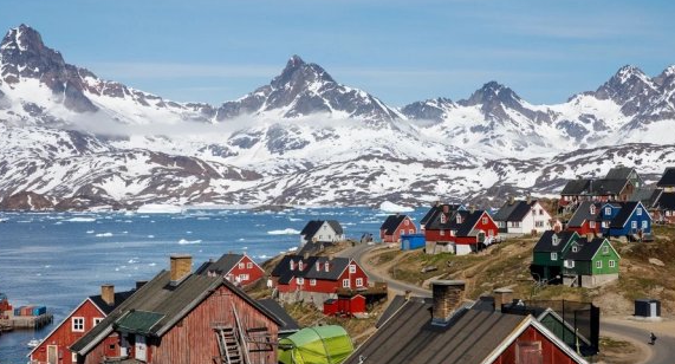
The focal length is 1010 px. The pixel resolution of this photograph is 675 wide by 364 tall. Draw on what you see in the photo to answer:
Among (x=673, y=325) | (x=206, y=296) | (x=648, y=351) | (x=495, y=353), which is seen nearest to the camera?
(x=495, y=353)

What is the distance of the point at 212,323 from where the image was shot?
47.8 m

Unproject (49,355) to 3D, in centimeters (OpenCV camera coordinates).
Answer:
(-2123, 1277, 7497)

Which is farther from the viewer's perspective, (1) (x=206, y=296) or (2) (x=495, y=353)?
(1) (x=206, y=296)

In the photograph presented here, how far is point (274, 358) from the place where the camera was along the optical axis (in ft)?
164

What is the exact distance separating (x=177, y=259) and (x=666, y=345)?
3175 centimetres

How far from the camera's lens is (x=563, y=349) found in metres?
30.1

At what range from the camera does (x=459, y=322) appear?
30735 millimetres

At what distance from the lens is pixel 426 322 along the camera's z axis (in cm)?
3197

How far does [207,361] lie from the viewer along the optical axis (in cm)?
4773

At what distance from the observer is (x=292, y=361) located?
52270 mm

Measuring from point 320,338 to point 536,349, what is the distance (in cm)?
2537

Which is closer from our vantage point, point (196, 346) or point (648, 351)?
point (196, 346)

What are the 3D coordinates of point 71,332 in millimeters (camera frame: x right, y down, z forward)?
(-19262, 10937, 73735)

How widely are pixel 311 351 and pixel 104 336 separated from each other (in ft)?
35.5

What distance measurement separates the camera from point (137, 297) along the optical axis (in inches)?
2156

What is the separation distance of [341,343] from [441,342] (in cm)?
2466

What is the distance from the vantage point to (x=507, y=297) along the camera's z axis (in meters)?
38.1

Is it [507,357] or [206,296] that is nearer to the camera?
[507,357]

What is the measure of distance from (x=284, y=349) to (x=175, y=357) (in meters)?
7.48

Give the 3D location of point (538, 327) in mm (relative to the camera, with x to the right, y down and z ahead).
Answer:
(5855, 4255, 29081)

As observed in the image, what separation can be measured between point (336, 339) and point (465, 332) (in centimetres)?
2505

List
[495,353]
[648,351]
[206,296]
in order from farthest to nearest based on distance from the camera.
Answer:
[648,351]
[206,296]
[495,353]
